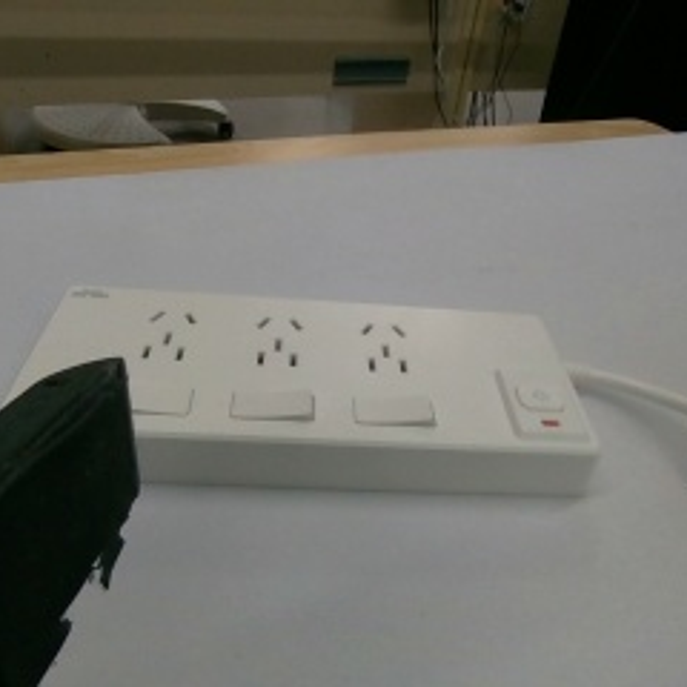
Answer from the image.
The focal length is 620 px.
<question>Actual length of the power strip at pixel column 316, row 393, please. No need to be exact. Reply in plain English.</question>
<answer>Taking its longest dimension, the power strip at pixel column 316, row 393 measures about 0.21 m.</answer>
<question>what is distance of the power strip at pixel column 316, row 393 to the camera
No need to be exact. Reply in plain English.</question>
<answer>Measured from the camera, the power strip at pixel column 316, row 393 is 0.23 m away.</answer>
